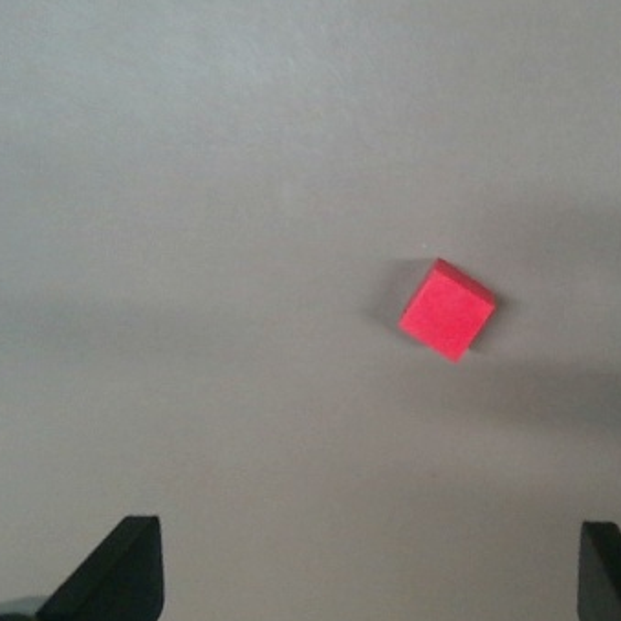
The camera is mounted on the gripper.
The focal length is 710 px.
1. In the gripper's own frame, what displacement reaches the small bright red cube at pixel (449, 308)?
27 mm to the right, 39 mm up, 199 mm forward
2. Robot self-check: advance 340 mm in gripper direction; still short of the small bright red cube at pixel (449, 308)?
no
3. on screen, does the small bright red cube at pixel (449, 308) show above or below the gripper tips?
above
